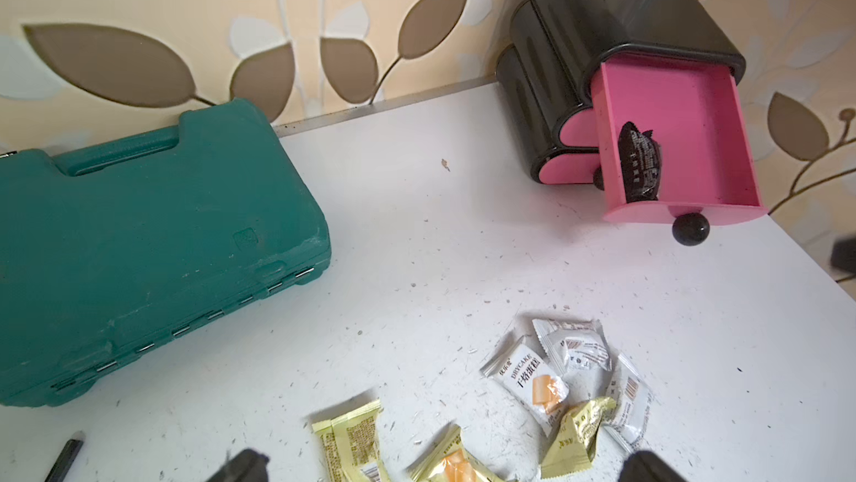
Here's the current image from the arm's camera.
Ignoring the half of the frame that the textured teal-green plastic tool case at (106,245) is missing from, which half remains to look at, right or left? Left.
To move the stowed black packet at (639,149) toward the middle of the image, do I slide it left or right? Left.
